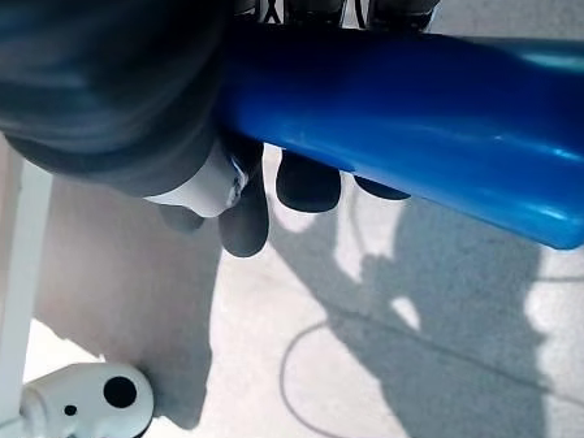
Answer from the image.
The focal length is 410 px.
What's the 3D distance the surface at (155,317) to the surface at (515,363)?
about 41.6 cm
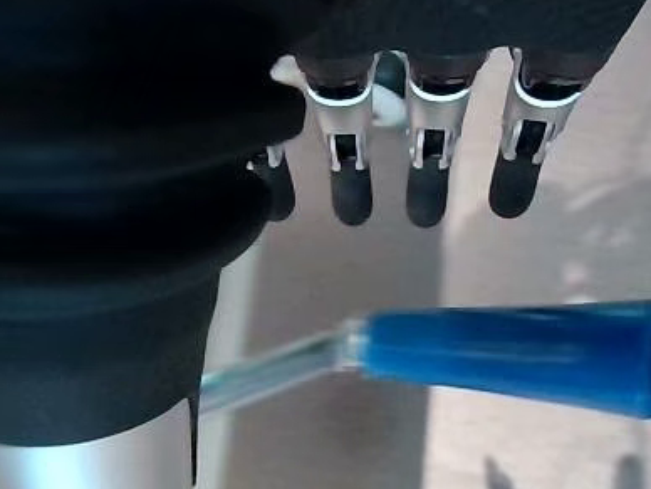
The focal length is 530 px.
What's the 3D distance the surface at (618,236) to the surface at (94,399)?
about 45.3 cm
